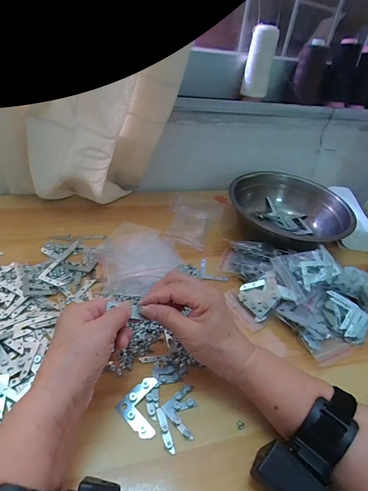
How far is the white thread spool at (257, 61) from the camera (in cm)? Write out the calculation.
Opposite edges: (267, 24), (252, 98)
Real span: about 13.8 cm
Span in the image = sqrt((267 - 252)^2 + (98 - 24)^2) = 76 px
Focal length: about 320 px
Distance = focal length * real span / span in the image = 320 * 13.8 / 76 = 58.1 cm
